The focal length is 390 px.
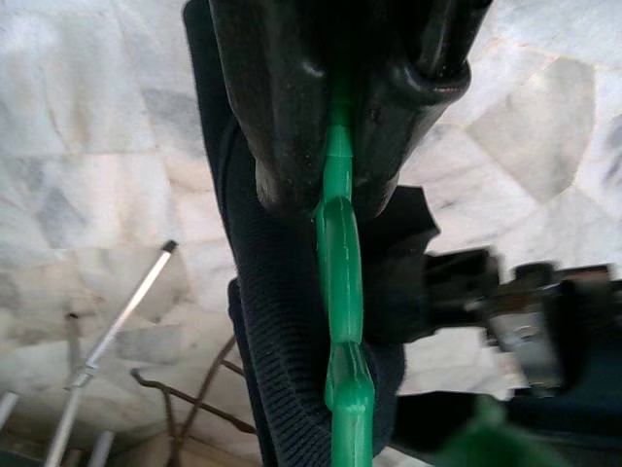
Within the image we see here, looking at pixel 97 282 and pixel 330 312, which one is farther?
pixel 97 282

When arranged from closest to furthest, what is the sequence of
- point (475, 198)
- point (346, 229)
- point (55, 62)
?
point (346, 229), point (55, 62), point (475, 198)

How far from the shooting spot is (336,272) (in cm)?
6.5

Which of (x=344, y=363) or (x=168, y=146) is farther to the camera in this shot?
(x=168, y=146)

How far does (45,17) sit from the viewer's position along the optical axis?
0.69m

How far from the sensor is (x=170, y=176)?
88.2 centimetres

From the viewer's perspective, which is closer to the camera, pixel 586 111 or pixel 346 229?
pixel 346 229

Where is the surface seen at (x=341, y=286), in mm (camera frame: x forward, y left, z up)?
(65, -5, -8)

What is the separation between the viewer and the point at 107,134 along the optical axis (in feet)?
2.69

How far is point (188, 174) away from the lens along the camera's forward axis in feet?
2.90

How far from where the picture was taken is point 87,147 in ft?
2.74

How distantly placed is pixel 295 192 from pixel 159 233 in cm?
97.5

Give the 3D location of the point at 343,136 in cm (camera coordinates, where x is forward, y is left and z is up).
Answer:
(6.5, -0.5, 1.7)

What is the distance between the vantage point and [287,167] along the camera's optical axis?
0.07 meters

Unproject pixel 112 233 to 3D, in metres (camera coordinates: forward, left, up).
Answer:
(0.963, 0.499, 0.017)

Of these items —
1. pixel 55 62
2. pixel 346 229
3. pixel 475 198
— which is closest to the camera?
pixel 346 229

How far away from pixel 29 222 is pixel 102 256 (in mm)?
179

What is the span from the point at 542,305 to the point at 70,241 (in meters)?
1.07

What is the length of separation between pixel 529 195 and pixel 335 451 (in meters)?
1.06

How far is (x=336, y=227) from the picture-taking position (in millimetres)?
63

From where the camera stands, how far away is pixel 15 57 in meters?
0.72

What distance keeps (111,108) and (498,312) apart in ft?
2.76

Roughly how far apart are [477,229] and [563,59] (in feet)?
1.38
